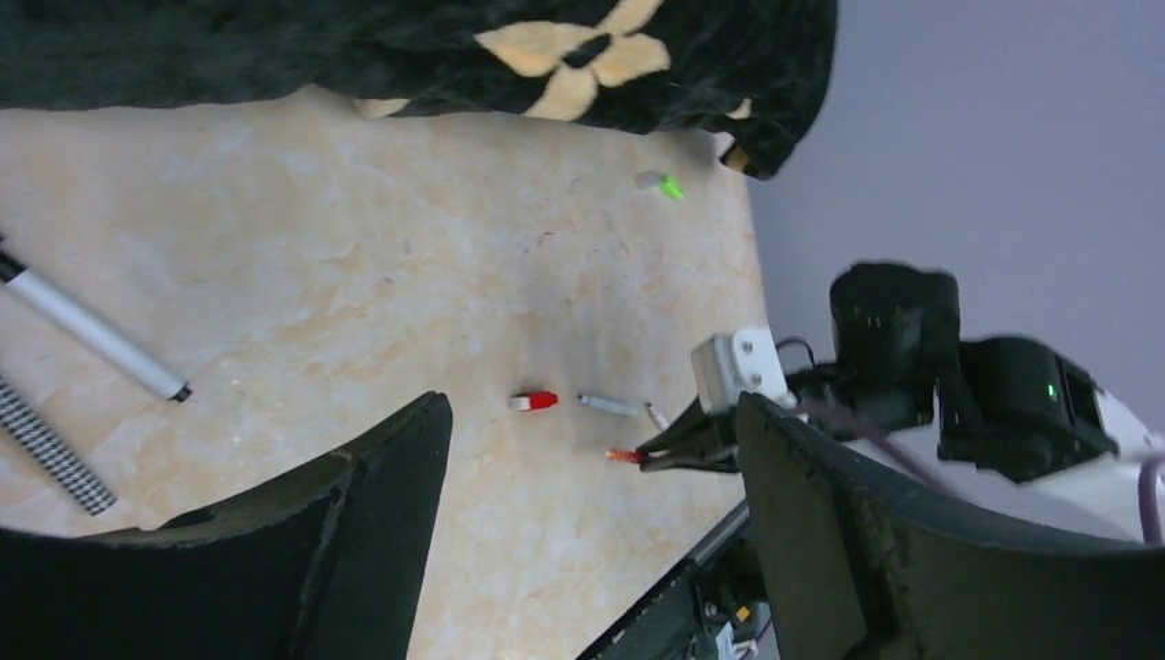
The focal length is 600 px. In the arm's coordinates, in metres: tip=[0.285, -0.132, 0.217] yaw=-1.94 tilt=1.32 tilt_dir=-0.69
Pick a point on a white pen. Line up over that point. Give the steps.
White pen: pixel (46, 299)
Where the gripper would land: (246, 451)
Gap right in the picture ~ -0.084 m
Gap up in the picture ~ 0.047 m
Picture right, in the arm's axes = (cos(yaw), sin(yaw)) = (cos(-1.94), sin(-1.94)) = (-0.361, -0.933)
Picture up, in the arm's axes = (-sin(yaw), cos(yaw)) = (0.933, -0.361)
Move = gap right * picture right + gap up * picture up = -0.084 * (-0.361, -0.933) + 0.047 * (0.933, -0.361) = (0.074, 0.061) m
New position = tip + move = (0.285, -0.132) + (0.074, 0.061) = (0.359, -0.071) m
Length of the move = sqrt(0.074**2 + 0.061**2) = 0.096 m
Lined up to begin with (within 0.02 m)? 0.096 >= 0.02, so no
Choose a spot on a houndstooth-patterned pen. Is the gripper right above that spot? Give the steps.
Houndstooth-patterned pen: pixel (22, 422)
Where the gripper would land: (246, 451)
Gap right in the picture ~ -0.080 m
Gap up in the picture ~ 0.003 m
Picture right, in the arm's axes = (cos(yaw), sin(yaw)) = (cos(-1.94), sin(-1.94)) = (-0.361, -0.933)
Picture up, in the arm's axes = (-sin(yaw), cos(yaw)) = (0.933, -0.361)
Move = gap right * picture right + gap up * picture up = -0.080 * (-0.361, -0.933) + 0.003 * (0.933, -0.361) = (0.032, 0.074) m
New position = tip + move = (0.285, -0.132) + (0.032, 0.074) = (0.317, -0.058) m
Length of the move = sqrt(0.032**2 + 0.074**2) = 0.081 m
Lined up (within 0.02 m)? 0.081 >= 0.02, so no
